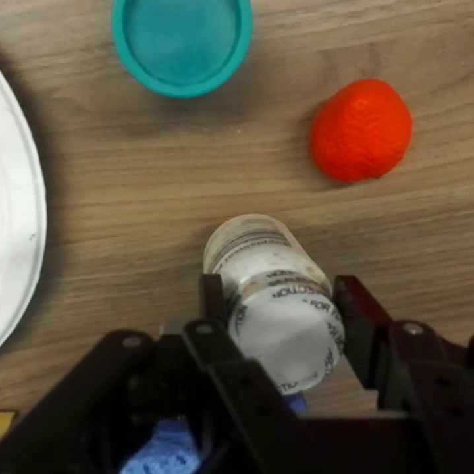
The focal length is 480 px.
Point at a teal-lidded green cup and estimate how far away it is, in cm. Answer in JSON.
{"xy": [182, 38], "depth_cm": 17.7}
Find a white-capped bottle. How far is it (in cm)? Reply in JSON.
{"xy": [285, 321], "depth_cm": 15.4}
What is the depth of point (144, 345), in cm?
11.7
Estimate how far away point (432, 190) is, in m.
0.255
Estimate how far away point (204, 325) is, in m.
0.126
